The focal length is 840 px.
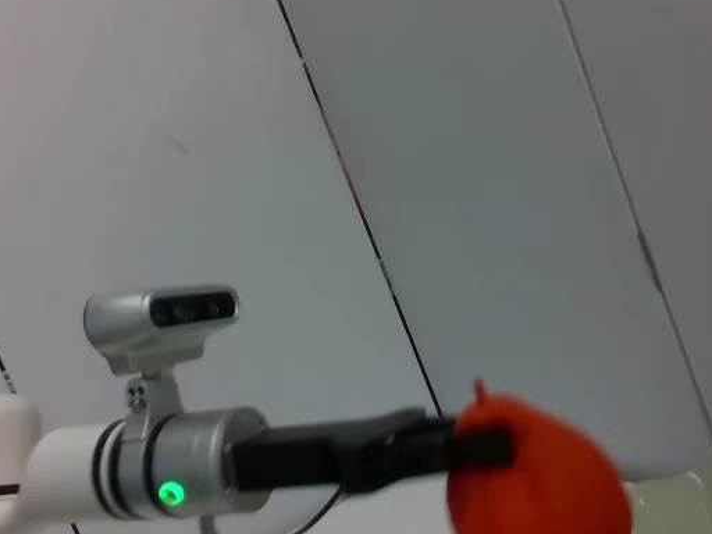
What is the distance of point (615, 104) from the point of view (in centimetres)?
56.8

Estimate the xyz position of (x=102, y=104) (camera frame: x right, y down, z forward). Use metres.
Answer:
(-0.254, -0.162, 0.858)

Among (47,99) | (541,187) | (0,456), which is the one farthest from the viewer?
(47,99)

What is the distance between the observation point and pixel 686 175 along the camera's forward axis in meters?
0.541

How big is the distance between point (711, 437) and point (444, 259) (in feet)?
1.030

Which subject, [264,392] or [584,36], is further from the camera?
[264,392]

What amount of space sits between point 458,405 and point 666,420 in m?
0.318

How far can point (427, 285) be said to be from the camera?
89.5cm

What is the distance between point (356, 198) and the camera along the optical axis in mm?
951

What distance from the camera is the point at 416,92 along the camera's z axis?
76.6 cm

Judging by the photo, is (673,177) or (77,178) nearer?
(673,177)

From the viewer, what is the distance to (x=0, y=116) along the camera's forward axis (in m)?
0.820

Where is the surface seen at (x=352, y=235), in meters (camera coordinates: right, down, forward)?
(-0.004, -0.036, 0.956)

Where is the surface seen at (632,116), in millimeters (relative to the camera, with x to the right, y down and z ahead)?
(184, -101, 560)

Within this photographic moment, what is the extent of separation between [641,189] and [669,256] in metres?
0.051

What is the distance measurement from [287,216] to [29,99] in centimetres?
27.8

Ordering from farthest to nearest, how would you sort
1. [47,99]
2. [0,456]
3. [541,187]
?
[47,99] → [541,187] → [0,456]

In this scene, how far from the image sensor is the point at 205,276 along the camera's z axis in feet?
2.922

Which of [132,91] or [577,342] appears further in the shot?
[132,91]

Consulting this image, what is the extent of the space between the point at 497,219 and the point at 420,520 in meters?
0.296

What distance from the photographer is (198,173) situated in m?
0.893

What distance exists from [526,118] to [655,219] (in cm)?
13.2

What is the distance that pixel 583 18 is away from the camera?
56.2 cm
